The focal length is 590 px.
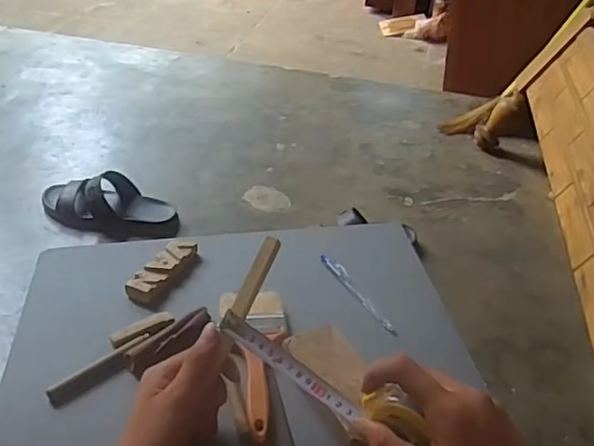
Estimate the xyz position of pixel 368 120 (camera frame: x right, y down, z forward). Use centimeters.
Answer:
(20.6, -29.5, 169.0)

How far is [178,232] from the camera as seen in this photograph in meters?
1.157

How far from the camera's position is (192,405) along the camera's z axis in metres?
0.476

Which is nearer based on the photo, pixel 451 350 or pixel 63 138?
pixel 451 350

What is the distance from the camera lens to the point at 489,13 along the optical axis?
178.6 cm

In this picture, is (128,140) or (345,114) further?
(345,114)

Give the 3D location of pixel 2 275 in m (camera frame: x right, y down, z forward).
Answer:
(-0.517, 0.091, 1.033)

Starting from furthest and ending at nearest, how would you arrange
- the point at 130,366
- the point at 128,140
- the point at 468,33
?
the point at 468,33, the point at 128,140, the point at 130,366

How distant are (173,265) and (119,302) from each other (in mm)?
74

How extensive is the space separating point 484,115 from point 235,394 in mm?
1232

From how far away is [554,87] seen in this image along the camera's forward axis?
128.9cm

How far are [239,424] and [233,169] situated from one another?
897 millimetres

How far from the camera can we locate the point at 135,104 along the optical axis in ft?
5.399

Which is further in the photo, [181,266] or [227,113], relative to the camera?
[227,113]

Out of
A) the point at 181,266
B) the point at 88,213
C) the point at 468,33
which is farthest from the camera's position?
the point at 468,33

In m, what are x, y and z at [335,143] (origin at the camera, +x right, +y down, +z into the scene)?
(0.100, -0.203, 1.509)

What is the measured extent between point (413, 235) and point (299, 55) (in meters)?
1.725

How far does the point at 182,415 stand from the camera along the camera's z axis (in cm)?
46.8

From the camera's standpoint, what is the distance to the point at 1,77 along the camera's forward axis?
5.866ft

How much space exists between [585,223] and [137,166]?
3.067ft

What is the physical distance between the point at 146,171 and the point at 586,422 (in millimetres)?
979

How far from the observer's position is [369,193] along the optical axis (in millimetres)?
1325

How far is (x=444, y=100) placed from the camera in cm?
182.3
